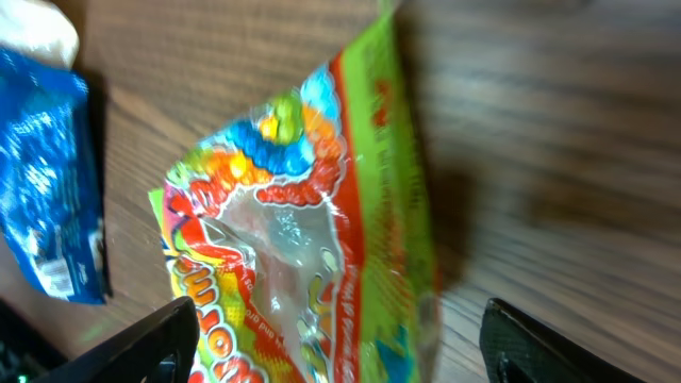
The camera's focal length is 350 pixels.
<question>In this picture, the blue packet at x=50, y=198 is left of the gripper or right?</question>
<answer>Measured against the claw, the blue packet at x=50, y=198 lies left.</answer>
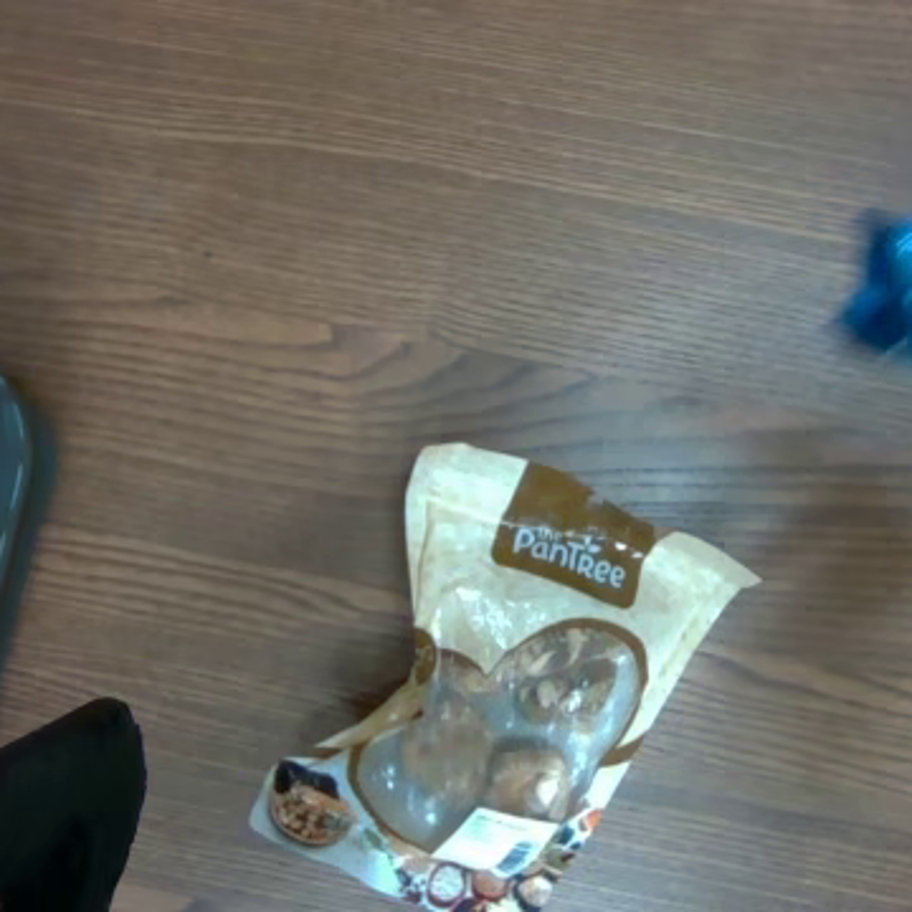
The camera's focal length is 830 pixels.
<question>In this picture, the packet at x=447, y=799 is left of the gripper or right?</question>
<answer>Measured against the claw, the packet at x=447, y=799 lies left.</answer>
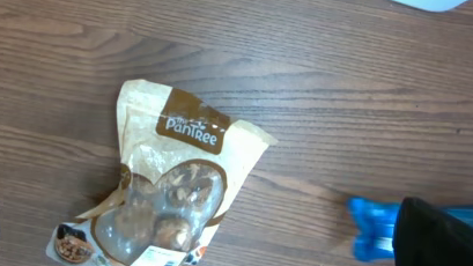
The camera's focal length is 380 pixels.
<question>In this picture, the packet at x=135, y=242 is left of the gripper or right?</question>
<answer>Measured against the claw, the packet at x=135, y=242 lies left.</answer>
